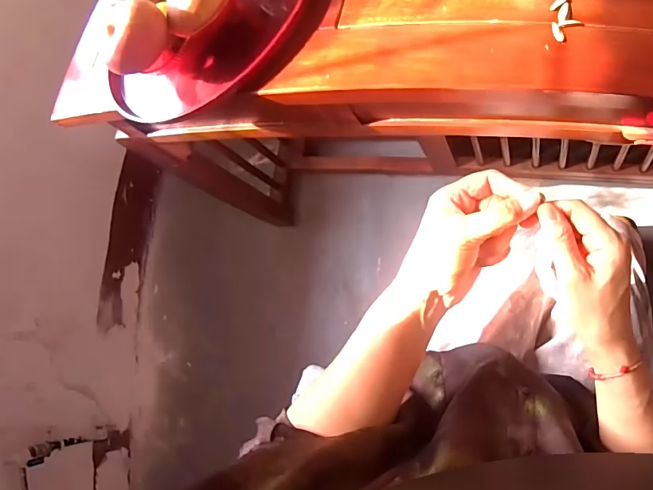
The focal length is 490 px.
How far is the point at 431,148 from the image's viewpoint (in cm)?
102.0

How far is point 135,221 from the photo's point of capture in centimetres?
138.9

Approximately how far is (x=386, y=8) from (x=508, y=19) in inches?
5.35

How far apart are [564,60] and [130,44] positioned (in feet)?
1.480

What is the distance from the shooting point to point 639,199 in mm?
974

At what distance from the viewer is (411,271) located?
0.366 m

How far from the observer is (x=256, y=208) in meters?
1.258

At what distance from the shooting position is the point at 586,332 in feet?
1.042

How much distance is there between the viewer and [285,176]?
50.47 inches

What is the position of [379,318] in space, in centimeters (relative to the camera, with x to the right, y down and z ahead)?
(4.1, 5.8, 38.7)

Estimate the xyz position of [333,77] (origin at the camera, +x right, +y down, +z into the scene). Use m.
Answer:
(0.001, -0.173, 0.494)

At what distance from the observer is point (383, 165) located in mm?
1198

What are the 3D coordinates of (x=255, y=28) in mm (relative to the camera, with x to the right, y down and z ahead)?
(-114, -289, 629)

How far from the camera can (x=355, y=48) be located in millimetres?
493
